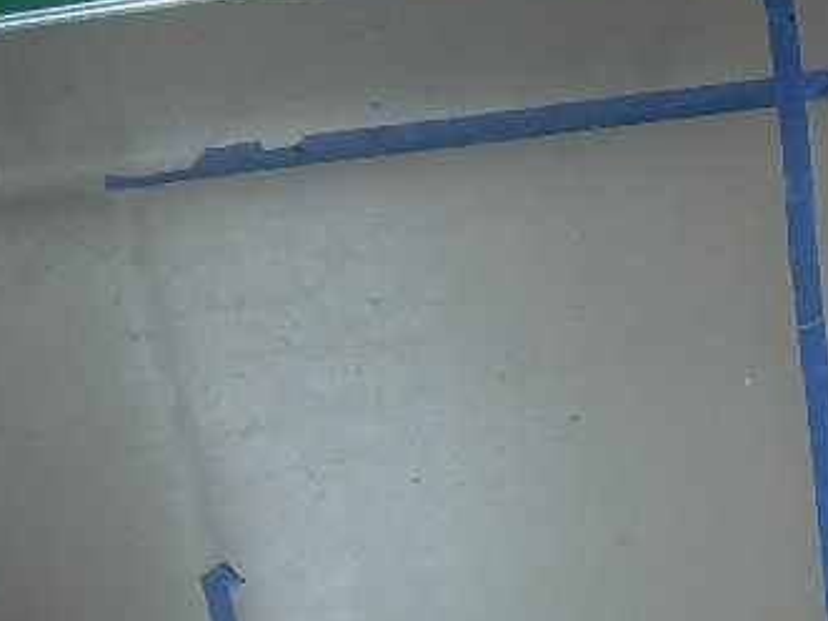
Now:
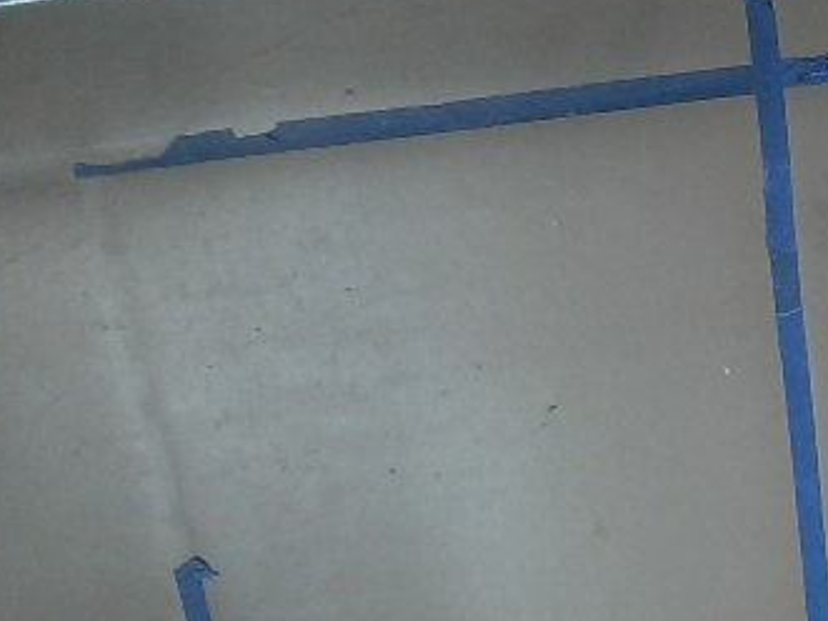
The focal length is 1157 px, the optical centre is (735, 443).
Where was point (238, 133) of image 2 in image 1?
[266, 146]
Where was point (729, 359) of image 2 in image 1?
[750, 370]
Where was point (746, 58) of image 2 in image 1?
[768, 72]
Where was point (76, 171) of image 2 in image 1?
[106, 183]
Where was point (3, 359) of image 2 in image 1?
[35, 369]
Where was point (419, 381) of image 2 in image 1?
[442, 392]
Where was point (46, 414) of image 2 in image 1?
[76, 423]
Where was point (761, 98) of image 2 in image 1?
[783, 111]
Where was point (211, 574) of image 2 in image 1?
[237, 581]
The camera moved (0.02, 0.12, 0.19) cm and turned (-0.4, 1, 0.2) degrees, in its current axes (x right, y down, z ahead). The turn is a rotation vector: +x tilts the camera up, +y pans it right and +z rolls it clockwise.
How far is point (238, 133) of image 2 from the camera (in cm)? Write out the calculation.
Match in image 1: (266, 146)
Lens distortion: small
With the camera's turn undone = (266, 146) rotated by (0.4, -1, -0.2) degrees = (240, 137)
Shift in y = 137 - 133 = 4 px, too small to triangulate
Depth by eye: about 41.4 cm
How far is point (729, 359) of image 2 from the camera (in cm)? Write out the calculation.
Match in image 1: (750, 370)
Lens distortion: small
With the camera's turn undone = (750, 370) rotated by (0.4, -1, -0.2) degrees = (730, 362)
Shift in y = 362 - 359 = 3 px, too small to triangulate
Depth by eye: about 44.1 cm
